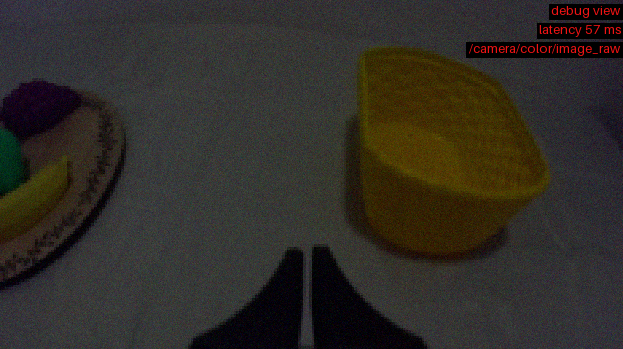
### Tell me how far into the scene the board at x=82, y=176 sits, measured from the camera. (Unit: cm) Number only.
30.2

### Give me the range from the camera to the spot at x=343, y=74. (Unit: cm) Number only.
51.4

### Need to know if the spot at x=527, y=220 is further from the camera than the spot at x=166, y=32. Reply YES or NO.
NO

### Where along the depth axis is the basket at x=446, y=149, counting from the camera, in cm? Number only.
42.8

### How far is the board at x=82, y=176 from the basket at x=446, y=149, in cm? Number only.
41.3

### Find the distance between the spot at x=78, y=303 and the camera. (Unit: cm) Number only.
22.6

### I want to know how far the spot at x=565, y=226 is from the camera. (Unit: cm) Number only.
37.2

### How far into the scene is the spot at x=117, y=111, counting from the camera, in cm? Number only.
38.9

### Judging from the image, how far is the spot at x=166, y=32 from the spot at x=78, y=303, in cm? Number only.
47.5

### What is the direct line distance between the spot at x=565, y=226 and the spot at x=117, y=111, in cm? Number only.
57.4

